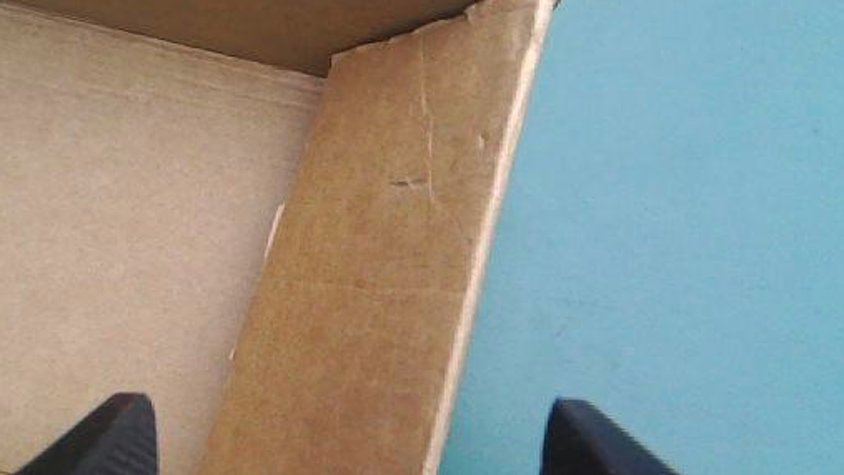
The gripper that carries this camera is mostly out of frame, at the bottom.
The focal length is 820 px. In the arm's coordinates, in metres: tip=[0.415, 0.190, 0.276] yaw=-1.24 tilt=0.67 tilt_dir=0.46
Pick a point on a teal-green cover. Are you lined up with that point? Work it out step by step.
Teal-green cover: pixel (673, 210)
Where the gripper would land if lowered vertically: (375, 469)
Error right in the image ≈ 0.108 m
Error up in the image ≈ 0.099 m
Image right, in the arm's axes = (cos(yaw), sin(yaw)) = (cos(-1.24), sin(-1.24)) = (0.325, -0.946)
Image up, in the arm's axes = (-sin(yaw), cos(yaw)) = (0.946, 0.325)
Move = error right * image right + error up * image up = 0.108 * (0.325, -0.946) + 0.099 * (0.946, 0.325) = (0.129, -0.070) m
Target = tip + move = (0.415, 0.190) + (0.129, -0.070) = (0.544, 0.120) m
Length of the move = sqrt(0.129^2 + (-0.070)^2) = 0.147 m
Lined up (within 0.02 m)? 0.147 >= 0.02, so no
